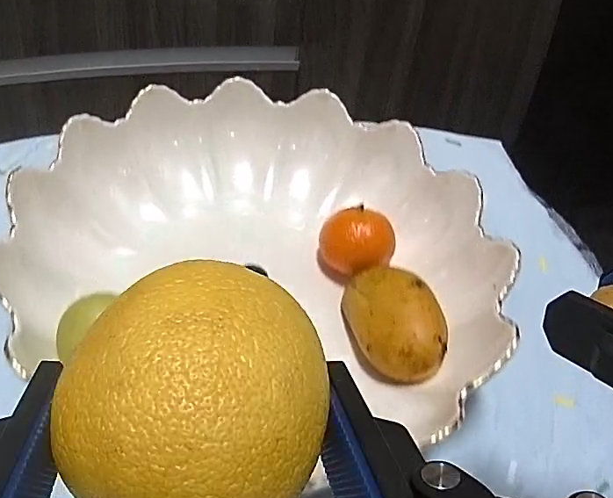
- Is the surface at (129, 90) less than 0.9 m from the camera?
[1] Yes [2] No
- 1
- Along the camera's viewing axis, how much farther is the surface at (162, 147) than the surface at (184, 267)?
[1] 0.369 m [2] 0.167 m [3] 0.549 m [4] 0.248 m
- 4
- Of the surface at (241, 161) and the surface at (365, 268), which lies nearer to the camera?
[1] the surface at (365, 268) [2] the surface at (241, 161)
- 1
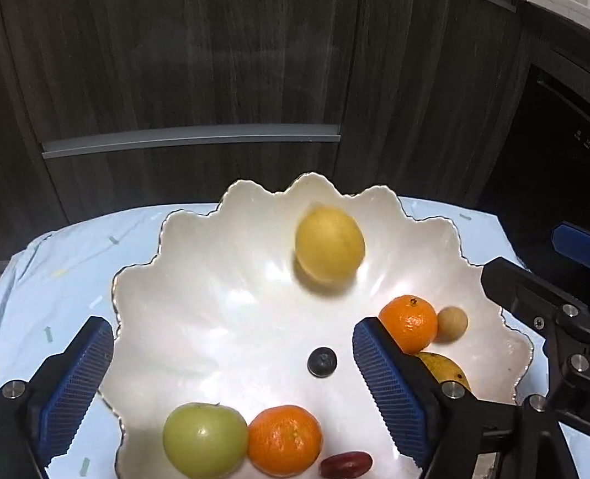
- Is the surface at (293, 128) less than 1.1 m from the camera?
[1] Yes [2] No
- 1
- Along the camera's viewing axis, how much farther is the surface at (426, 195) than the surface at (457, 376)?
[1] 0.595 m [2] 0.343 m
- 1
- Of the surface at (439, 129) and the surface at (184, 95), which lies nearer to the camera?
[1] the surface at (184, 95) [2] the surface at (439, 129)
- 1
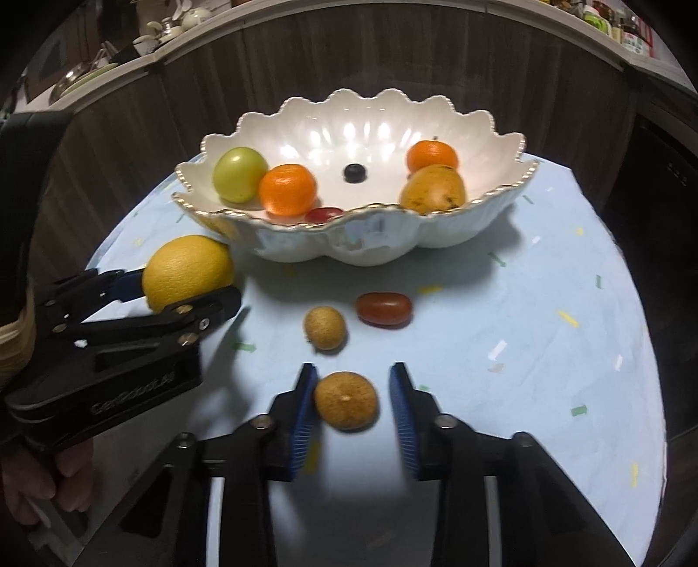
- Is the surface at (267, 464) less than 0.045 m from the camera?
[1] Yes [2] No
- 2
- Of the surface at (388, 134) and the surface at (354, 287), which lies nearer to the camera?
[1] the surface at (354, 287) [2] the surface at (388, 134)
- 1
